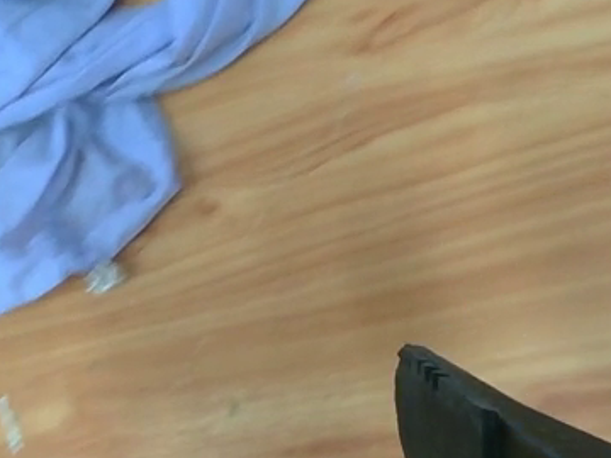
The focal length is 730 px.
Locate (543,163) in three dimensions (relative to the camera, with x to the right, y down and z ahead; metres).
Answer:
(0.092, -0.025, 0.304)

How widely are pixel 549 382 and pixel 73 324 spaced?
0.658 ft

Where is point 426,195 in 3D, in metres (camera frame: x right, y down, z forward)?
(0.048, -0.013, 0.309)

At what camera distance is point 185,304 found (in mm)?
316

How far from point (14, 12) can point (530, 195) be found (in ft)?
0.76

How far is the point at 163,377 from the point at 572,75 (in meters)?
0.21

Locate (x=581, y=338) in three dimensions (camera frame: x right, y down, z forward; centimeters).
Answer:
(10.2, 4.2, 28.9)

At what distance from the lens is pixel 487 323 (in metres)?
0.29

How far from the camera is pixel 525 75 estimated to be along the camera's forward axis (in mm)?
313

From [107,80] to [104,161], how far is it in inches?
1.43

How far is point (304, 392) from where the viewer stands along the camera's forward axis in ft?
0.98

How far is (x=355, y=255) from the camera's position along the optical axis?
1.013 feet

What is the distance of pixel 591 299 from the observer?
291mm

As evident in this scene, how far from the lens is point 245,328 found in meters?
0.31

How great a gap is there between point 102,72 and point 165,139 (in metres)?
0.04

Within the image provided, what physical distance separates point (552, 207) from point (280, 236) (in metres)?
0.11

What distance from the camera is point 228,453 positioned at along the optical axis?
299 millimetres

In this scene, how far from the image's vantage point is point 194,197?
32.6 centimetres
